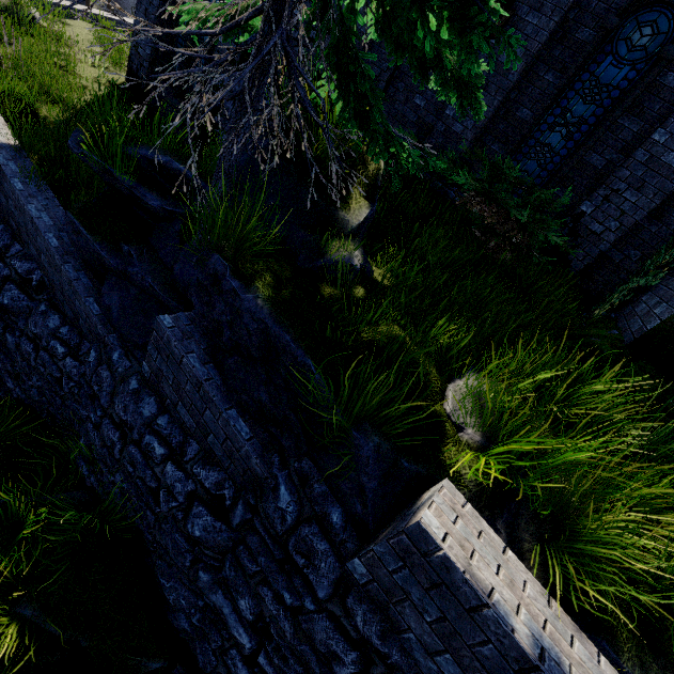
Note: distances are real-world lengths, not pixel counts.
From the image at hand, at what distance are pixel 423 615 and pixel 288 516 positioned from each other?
120 centimetres

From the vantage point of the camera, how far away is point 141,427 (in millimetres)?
3932

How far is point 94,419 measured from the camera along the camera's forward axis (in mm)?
4466

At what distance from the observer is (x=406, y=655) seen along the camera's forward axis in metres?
2.46

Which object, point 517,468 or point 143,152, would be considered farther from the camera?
point 143,152

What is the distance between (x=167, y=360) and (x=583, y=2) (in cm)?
990

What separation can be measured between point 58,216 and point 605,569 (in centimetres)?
840

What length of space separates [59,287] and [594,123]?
1033cm

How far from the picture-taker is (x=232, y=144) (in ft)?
12.3

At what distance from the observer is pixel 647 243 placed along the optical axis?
6794 mm

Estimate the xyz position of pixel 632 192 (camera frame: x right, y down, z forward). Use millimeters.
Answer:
(5729, -2788, 6621)

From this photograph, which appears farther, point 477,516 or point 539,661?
point 477,516

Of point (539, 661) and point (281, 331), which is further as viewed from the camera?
point (281, 331)

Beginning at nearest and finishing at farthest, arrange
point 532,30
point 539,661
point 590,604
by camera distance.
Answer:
point 539,661
point 590,604
point 532,30

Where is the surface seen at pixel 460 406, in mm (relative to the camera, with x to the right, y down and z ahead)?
(1180, 665, 3257)

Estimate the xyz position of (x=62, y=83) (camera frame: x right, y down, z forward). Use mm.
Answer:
(-7181, -6612, 8962)

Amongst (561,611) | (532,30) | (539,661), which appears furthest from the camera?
(532,30)

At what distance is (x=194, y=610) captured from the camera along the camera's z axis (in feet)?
11.8

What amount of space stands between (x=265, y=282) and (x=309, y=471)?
188cm

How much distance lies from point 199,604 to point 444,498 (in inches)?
117

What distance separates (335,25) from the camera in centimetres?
323

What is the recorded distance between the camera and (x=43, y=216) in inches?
219

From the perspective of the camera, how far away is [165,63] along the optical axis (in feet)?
32.4
